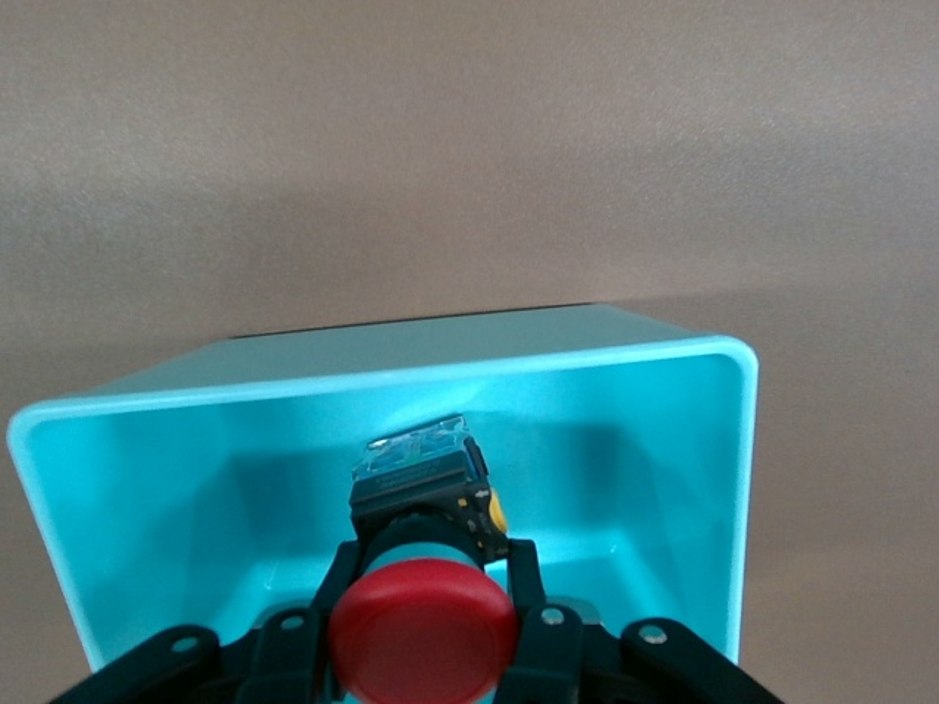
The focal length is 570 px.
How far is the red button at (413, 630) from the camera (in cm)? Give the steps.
Real span: about 3.8 cm
Endpoints: (329, 630), (518, 630)
Span in pixels = 518 - 329 = 189 px
Distance = focal length * real span / span in pixels = 570 * 3.8 / 189 = 11.5 cm
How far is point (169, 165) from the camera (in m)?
0.159
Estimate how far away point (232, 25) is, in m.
0.149
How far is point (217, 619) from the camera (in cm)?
16.5
